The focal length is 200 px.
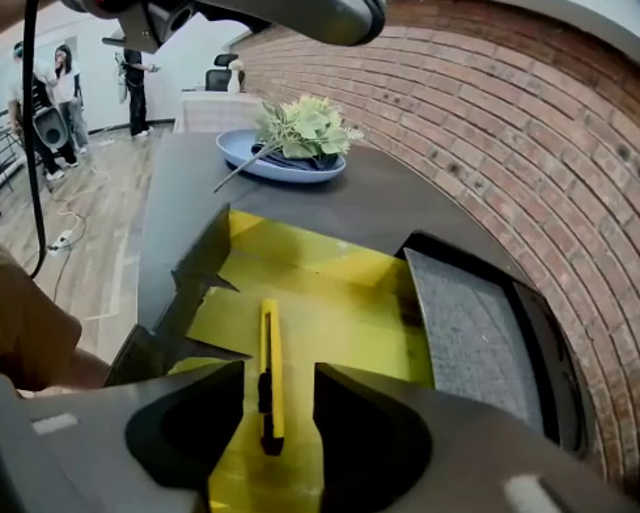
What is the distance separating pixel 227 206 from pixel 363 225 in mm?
212

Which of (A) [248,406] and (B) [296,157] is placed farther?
(B) [296,157]

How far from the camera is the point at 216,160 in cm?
33.3

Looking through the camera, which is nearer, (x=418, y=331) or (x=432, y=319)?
(x=432, y=319)

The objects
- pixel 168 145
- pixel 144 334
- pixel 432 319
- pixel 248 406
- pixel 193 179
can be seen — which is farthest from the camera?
pixel 168 145

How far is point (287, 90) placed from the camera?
1.337 metres

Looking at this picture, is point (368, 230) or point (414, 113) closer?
point (368, 230)

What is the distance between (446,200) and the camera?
0.613 meters

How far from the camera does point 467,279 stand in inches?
7.11

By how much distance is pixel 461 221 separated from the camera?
0.519 metres

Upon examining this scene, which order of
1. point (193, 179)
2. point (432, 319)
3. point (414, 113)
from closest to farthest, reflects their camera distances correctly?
point (432, 319) < point (193, 179) < point (414, 113)

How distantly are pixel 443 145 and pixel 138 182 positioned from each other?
2.444m

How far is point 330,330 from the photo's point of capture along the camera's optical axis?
16.3cm

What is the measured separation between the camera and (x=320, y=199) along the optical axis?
325mm

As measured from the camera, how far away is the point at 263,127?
14.13 inches

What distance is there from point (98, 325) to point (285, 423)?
122.0 cm

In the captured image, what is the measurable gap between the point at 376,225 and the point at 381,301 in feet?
0.511

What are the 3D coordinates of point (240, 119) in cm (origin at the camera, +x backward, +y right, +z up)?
(-112.8, -49.6, 93.2)

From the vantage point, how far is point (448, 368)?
10.6 centimetres

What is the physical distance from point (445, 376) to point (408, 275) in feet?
0.357

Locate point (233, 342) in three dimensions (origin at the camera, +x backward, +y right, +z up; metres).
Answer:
(-0.130, -0.062, -0.064)

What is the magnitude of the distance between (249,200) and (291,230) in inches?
5.30

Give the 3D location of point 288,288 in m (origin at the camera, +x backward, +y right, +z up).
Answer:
(-0.179, -0.028, -0.029)
